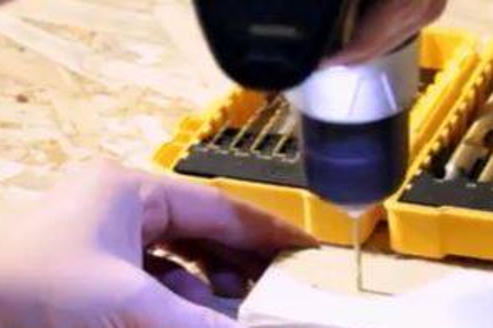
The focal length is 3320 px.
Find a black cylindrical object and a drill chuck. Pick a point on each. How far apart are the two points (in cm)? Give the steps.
Black cylindrical object: at (355, 159), depth ≈ 120.8 cm
Drill chuck: at (358, 127), depth ≈ 119.9 cm
Gap across the image ≈ 1.2 cm
Depth gap = 120.8 − 119.9 = 0.9 cm
Distance = √(gap across the image² + depth gap²) = √(1.2² + 0.9²) = 1.5 cm
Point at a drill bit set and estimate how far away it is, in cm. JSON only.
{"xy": [480, 154], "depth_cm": 140.9}
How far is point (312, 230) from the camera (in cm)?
138.4
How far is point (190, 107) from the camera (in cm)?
147.9
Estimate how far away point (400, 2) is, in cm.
111.4
